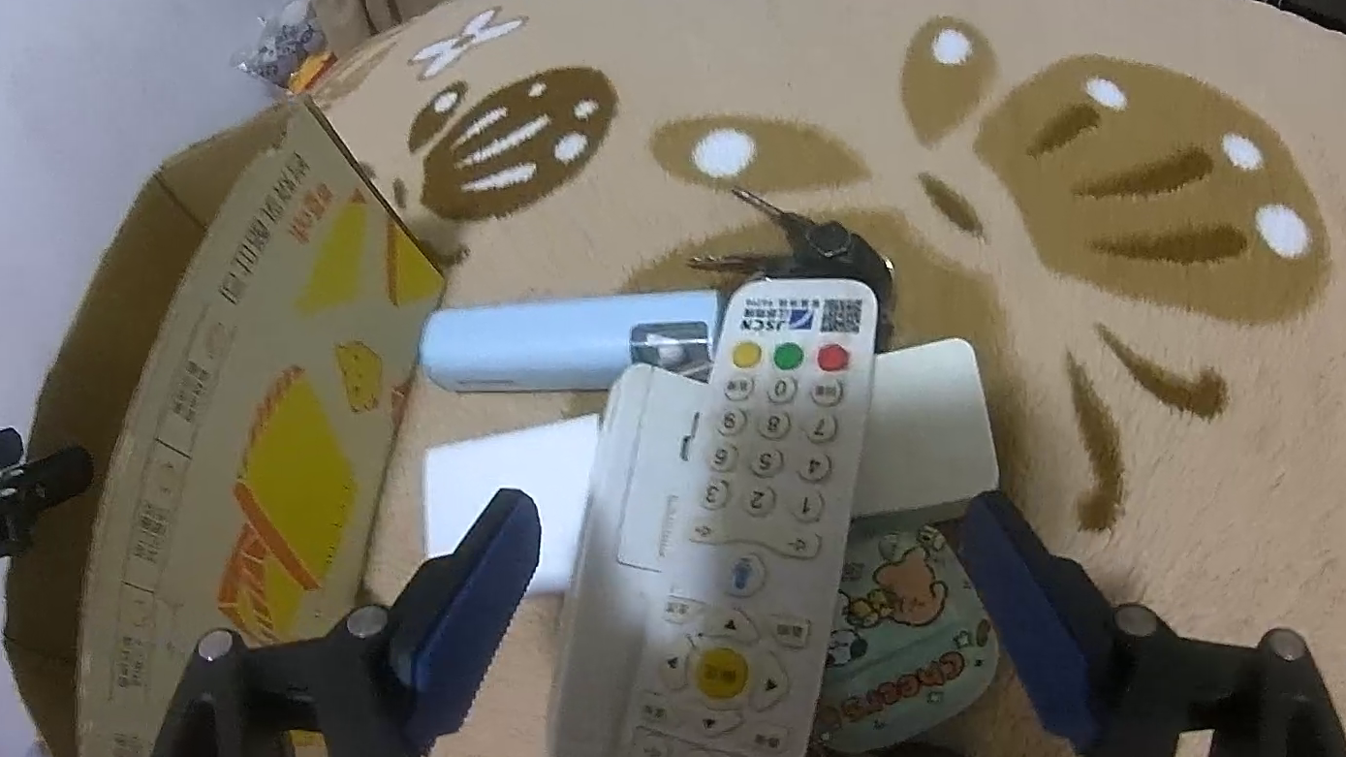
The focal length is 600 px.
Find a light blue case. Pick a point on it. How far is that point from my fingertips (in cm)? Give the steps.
Where the fingertips would meet: at (753, 499), depth ~ 12.9 cm
Light blue case: at (558, 351), depth ~ 18.7 cm
Ahead = object depth - fingertip depth = 18.7 - 12.9 = 5.8 cm
Right of the fingertips ~ -6.3 cm
Down from the fingertips ~ -3.1 cm
Straight-line distance = sqrt(ahead**2 + right**2 + down**2) = sqrt(5.8**2 + (-6.3)**2 + (-3.1)**2) = 9.1 cm
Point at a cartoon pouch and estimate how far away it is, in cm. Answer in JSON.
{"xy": [907, 642], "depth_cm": 12.4}
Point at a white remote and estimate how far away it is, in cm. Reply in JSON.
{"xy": [763, 545], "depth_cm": 13.0}
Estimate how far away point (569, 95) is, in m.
0.296
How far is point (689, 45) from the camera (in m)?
0.304
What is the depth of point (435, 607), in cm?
7.0
